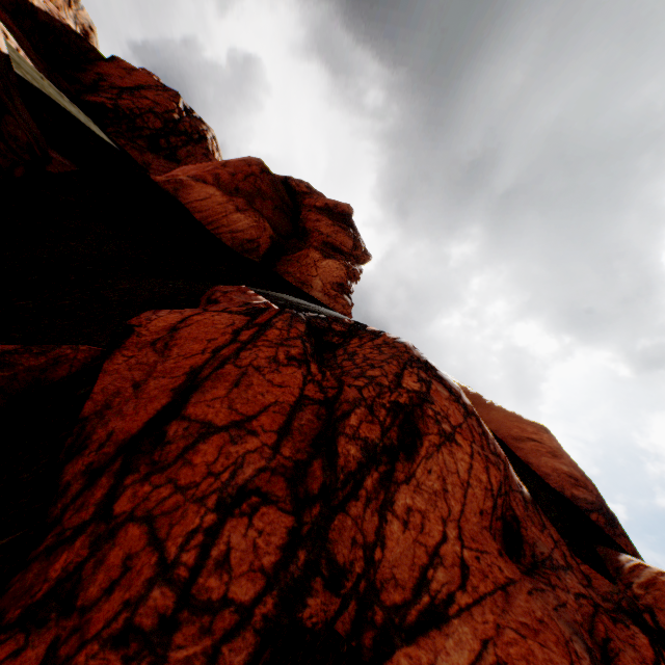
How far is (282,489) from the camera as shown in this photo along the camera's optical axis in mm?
3135

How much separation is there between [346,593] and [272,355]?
2.55 metres

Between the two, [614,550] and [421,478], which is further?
[614,550]

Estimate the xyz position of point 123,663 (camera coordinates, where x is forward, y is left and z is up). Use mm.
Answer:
(2146, 1352, -2136)

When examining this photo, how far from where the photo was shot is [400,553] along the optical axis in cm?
330

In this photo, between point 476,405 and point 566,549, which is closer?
point 566,549

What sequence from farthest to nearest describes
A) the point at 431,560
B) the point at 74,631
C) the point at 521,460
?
the point at 521,460
the point at 431,560
the point at 74,631

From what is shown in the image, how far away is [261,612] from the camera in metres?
2.57

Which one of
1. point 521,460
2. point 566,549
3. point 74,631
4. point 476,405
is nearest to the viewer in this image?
point 74,631

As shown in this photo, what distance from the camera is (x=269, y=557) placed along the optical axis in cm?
279

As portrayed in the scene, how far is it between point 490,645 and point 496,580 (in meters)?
0.60

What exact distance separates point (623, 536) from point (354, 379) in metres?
7.96

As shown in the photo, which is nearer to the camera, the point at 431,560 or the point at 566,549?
the point at 431,560

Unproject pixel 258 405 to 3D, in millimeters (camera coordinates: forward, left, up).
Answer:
(3646, 815, -803)

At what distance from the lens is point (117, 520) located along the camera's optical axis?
9.36 feet

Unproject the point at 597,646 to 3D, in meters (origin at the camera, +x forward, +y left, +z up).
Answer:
(3.62, -2.89, -3.42)

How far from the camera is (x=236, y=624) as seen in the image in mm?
2467

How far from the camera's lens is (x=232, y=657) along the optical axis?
2.36 m

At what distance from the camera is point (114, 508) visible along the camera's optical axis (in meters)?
2.95

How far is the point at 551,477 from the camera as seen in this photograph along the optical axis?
6.97 metres

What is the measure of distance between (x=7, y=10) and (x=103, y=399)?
35.1 m

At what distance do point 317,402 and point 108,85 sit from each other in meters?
38.6

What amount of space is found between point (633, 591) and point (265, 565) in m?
5.09
